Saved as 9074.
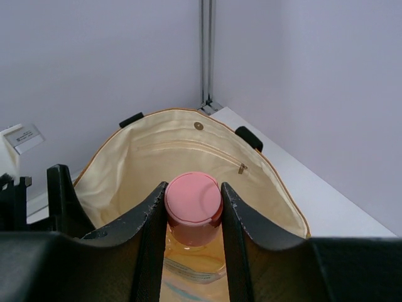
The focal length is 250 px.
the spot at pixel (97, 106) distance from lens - 0.61 meters
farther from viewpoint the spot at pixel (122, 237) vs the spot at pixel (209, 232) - the spot at pixel (209, 232)
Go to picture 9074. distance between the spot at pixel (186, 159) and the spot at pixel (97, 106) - 0.35 meters
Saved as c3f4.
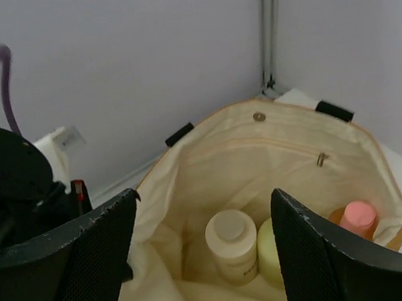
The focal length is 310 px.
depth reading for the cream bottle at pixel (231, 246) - 0.40 meters
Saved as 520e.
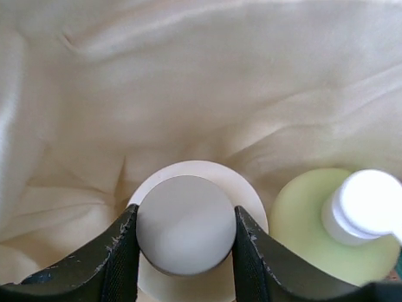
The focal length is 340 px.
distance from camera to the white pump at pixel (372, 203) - 0.15 meters
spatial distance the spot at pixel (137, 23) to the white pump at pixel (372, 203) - 0.12 meters
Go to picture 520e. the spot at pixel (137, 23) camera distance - 0.14 meters
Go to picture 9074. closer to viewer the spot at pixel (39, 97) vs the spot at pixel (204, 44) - the spot at pixel (39, 97)
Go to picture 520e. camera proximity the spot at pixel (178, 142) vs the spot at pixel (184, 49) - the spot at pixel (184, 49)
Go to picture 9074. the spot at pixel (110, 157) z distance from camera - 0.30 meters
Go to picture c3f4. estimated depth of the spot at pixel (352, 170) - 0.32 meters
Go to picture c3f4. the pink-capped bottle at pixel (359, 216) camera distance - 0.33 meters
